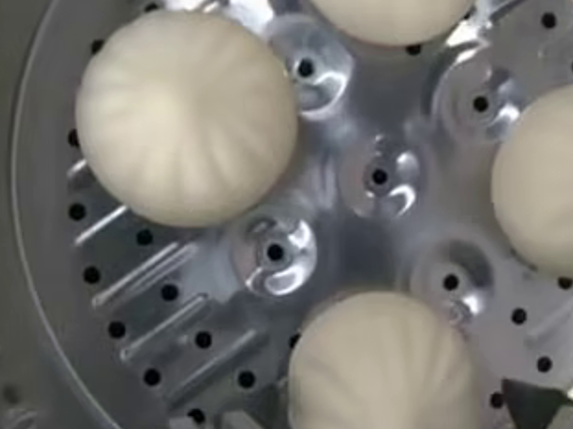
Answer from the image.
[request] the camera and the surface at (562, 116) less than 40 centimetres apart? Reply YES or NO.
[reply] YES
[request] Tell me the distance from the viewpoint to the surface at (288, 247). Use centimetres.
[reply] About 24.6 centimetres
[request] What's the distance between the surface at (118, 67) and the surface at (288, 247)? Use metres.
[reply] About 0.090 metres
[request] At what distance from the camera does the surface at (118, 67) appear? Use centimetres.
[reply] About 21.0 centimetres
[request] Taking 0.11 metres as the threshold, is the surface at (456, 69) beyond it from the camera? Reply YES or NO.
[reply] YES
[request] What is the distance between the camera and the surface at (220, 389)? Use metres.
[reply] About 0.245 metres
